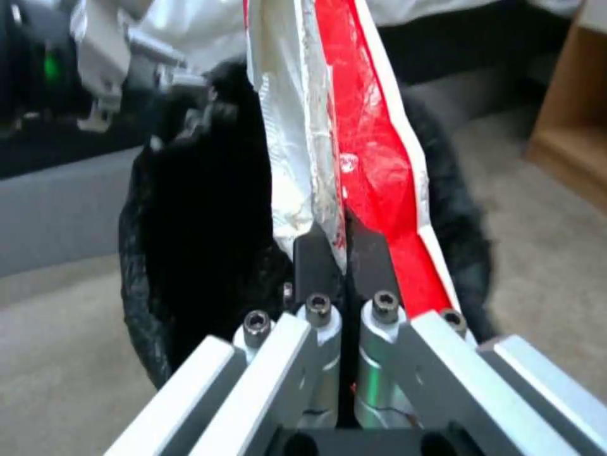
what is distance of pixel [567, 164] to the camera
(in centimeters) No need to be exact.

That's 78 centimeters.

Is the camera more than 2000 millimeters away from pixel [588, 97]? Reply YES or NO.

NO

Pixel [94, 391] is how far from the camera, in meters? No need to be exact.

Somewhere near 0.48 meters.

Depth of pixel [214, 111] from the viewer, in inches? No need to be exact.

The depth is 10 inches.

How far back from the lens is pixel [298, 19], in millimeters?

Approximately 122 millimeters.

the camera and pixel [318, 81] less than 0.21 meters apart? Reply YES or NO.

YES

